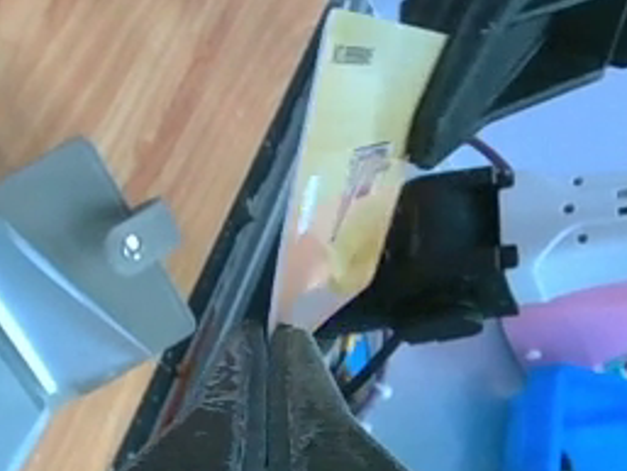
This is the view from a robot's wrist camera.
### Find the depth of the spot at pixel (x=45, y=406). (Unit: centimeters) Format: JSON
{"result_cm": 44.1}

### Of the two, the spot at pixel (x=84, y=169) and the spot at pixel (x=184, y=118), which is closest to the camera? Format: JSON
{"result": "spot at pixel (x=84, y=169)"}

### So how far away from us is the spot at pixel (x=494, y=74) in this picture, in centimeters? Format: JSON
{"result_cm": 22.0}

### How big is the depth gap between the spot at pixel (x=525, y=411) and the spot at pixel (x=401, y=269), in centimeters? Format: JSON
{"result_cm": 36.8}

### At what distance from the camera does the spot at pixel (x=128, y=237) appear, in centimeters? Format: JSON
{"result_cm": 41.9}

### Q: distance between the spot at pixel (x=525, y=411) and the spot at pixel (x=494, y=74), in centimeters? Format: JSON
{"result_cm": 77.7}

